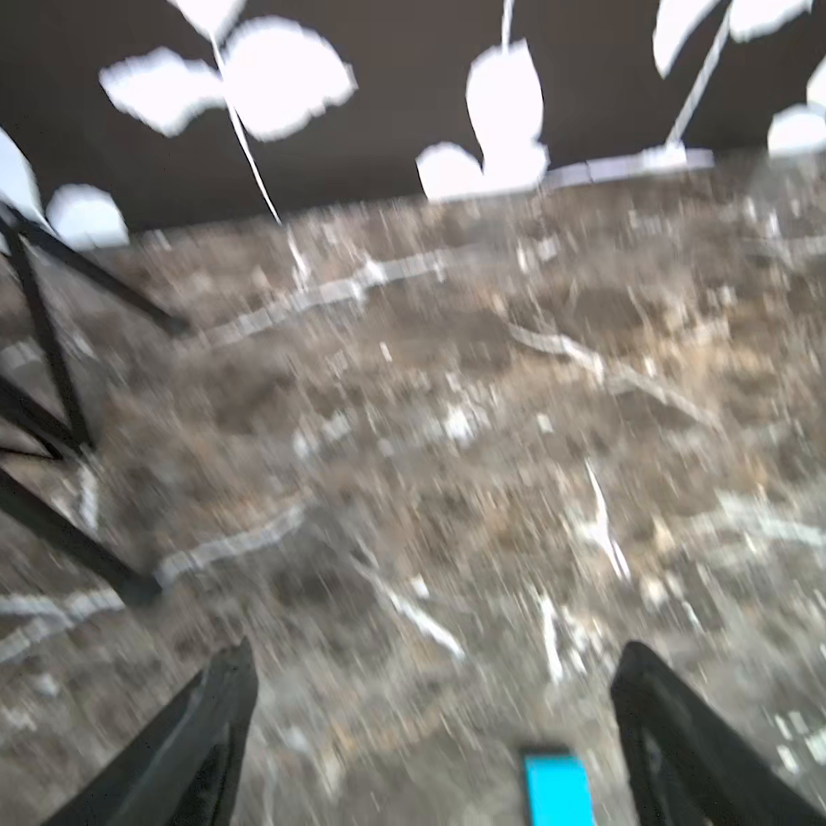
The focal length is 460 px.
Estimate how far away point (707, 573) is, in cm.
28.8
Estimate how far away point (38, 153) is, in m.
0.41
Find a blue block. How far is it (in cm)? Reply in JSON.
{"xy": [557, 778], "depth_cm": 23.1}
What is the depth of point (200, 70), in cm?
37.8
